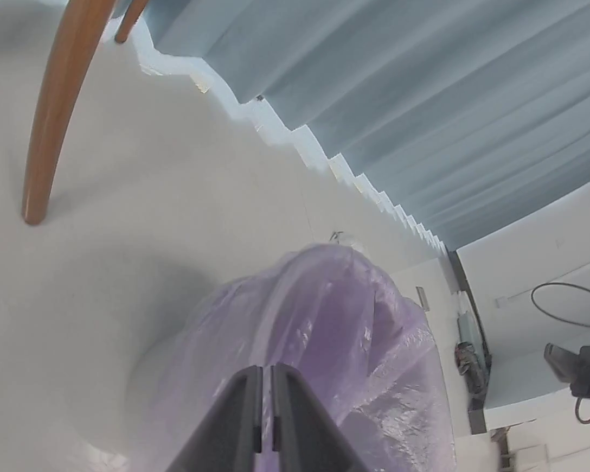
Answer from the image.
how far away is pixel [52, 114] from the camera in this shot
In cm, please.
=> approximately 14.1cm
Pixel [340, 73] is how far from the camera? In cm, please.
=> approximately 63.2cm
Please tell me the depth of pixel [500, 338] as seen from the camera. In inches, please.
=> approximately 84.5in
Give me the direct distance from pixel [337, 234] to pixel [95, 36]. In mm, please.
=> approximately 708mm
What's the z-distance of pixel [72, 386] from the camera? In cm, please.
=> approximately 20.8cm
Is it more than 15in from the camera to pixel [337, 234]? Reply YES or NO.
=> YES
